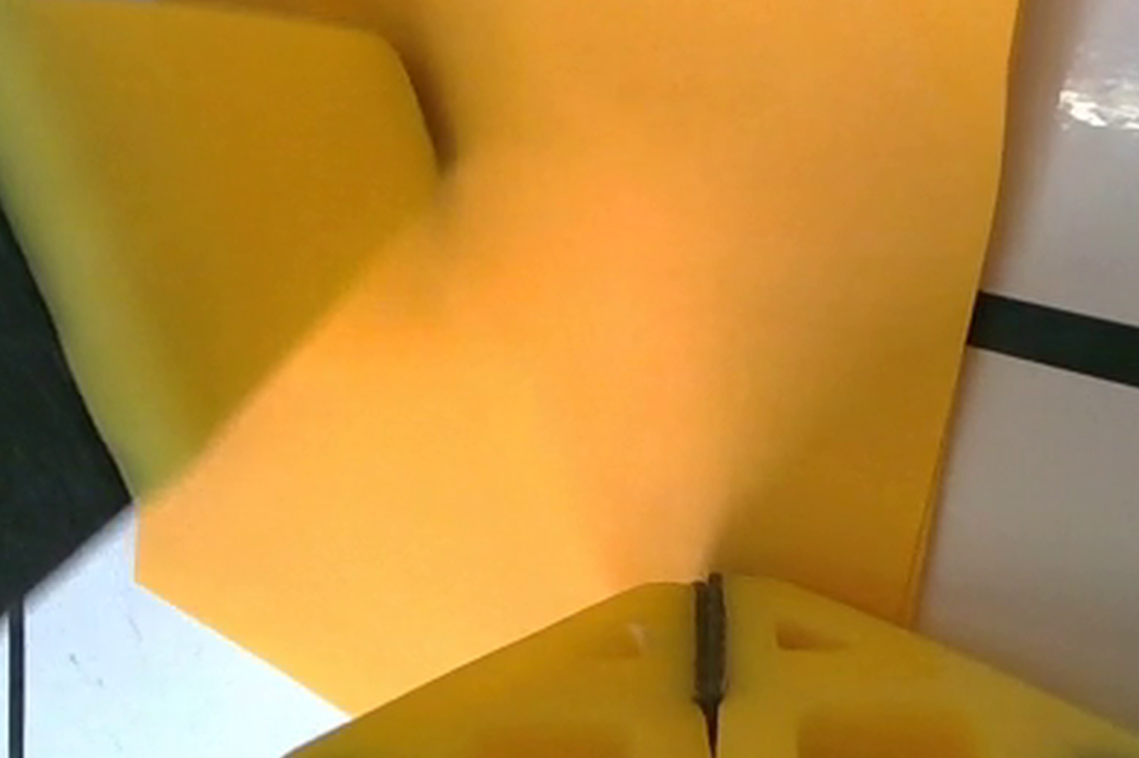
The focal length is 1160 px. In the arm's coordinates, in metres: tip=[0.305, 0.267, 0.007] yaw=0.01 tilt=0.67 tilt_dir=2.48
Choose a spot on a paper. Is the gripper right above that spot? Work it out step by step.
Paper: at (663, 92)
Where the gripper would land: (727, 638)
Error right in the picture ≈ -0.004 m
Error up in the picture ≈ 0.044 m
Picture right, in the arm's axes = (cos(yaw), sin(yaw)) = (cos(0.01), sin(0.01)) = (1.000, 0.010)
Picture up, in the arm's axes = (-sin(yaw), cos(yaw)) = (-0.010, 1.000)
Move = error right × picture right + error up × picture up = -0.004 × (1.000, 0.010) + 0.044 × (-0.010, 1.000) = (-0.004, 0.044) m
Goal = tip + move = (0.305, 0.267) + (-0.004, 0.044) = (0.301, 0.311) m
Length of the move = √((-0.004)² + 0.044²) = 0.044 m
Lined up (within 0.02 m)? 0.044 ≥ 0.02, so no
